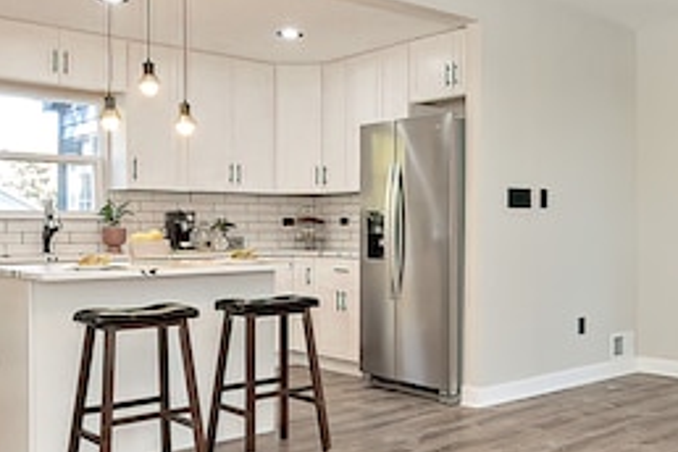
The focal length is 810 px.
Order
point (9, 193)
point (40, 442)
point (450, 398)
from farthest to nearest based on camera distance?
point (9, 193) > point (450, 398) > point (40, 442)

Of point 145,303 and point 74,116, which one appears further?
point 74,116

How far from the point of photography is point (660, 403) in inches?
186

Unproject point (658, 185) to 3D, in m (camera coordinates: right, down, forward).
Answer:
(2.33, -0.30, 5.64)

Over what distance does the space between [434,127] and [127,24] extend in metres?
2.20

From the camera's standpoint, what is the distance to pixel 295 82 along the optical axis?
679cm

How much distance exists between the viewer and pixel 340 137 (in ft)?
21.3

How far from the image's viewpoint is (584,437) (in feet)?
13.3

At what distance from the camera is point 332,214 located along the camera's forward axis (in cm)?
711

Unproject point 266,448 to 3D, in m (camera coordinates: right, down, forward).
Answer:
(-0.33, 1.10, 4.09)

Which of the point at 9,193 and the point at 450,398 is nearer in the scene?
the point at 450,398

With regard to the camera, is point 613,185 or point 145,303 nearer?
point 145,303

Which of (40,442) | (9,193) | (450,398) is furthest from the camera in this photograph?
(9,193)

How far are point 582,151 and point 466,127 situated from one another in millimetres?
1006

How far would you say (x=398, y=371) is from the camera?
5297 mm

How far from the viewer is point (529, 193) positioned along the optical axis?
16.7 feet

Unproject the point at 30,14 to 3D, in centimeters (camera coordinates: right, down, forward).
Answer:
(-190, -133, 550)

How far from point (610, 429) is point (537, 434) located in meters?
0.42

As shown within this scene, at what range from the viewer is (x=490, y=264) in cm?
488

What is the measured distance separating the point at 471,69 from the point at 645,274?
2108 mm

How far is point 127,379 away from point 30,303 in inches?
22.5

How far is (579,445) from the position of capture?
3.91 meters

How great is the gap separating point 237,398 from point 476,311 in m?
1.49
